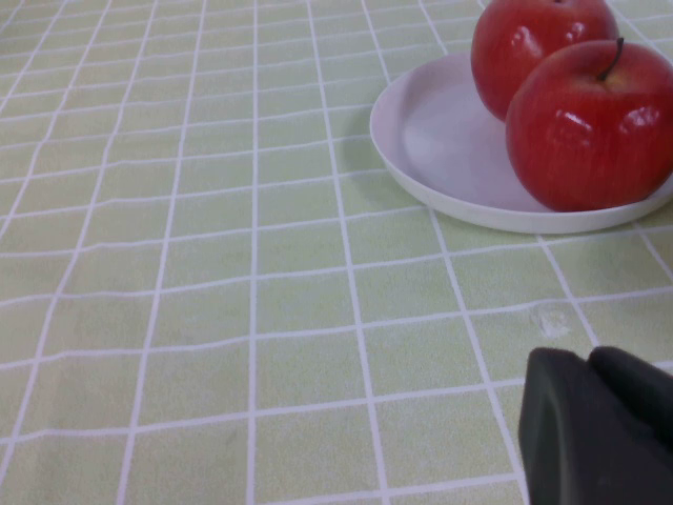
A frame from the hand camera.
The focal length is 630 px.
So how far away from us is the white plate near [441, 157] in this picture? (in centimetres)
37.8

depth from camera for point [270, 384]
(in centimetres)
27.0

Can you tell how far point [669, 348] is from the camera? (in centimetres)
26.2

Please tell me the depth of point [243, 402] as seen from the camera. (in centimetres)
26.6

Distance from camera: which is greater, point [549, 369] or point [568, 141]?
point [568, 141]

